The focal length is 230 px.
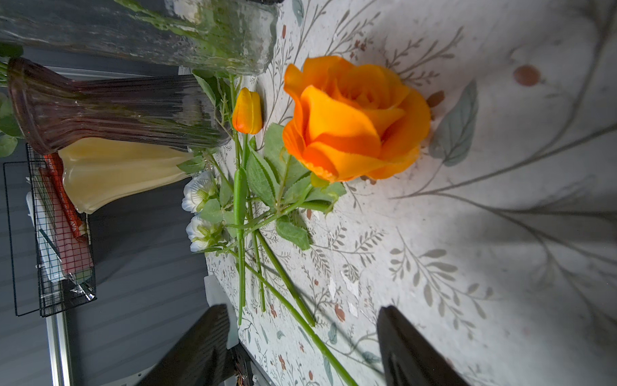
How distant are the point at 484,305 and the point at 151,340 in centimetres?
88.6

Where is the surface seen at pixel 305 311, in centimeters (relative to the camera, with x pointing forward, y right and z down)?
(23.2, -0.3, 11.1)

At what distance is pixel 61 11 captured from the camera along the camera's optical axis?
0.467ft

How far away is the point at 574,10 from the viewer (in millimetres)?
70

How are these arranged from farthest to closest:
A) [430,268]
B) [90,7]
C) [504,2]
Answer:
[90,7] > [430,268] > [504,2]

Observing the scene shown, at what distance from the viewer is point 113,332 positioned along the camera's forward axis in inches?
25.48

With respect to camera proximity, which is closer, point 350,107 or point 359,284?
point 350,107

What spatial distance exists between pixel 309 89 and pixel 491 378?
14.4 cm

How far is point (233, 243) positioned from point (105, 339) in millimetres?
554

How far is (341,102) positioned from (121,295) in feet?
2.823

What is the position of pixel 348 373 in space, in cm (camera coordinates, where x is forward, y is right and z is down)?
(19.1, 3.3, 13.7)

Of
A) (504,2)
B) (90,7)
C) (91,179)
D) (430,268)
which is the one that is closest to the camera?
(504,2)

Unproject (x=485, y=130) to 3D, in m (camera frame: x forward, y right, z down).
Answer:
(0.092, 0.072, -0.024)

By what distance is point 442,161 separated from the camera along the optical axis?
108 mm

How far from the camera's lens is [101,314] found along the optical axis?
63.9cm

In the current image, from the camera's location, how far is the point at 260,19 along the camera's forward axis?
199mm

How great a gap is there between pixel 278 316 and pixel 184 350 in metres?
0.253

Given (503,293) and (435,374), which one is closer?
(435,374)

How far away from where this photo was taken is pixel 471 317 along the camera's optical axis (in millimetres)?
108

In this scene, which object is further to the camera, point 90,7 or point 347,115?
point 90,7

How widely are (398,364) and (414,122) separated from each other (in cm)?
8.7

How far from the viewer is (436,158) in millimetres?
109

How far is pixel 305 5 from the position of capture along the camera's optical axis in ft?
0.562
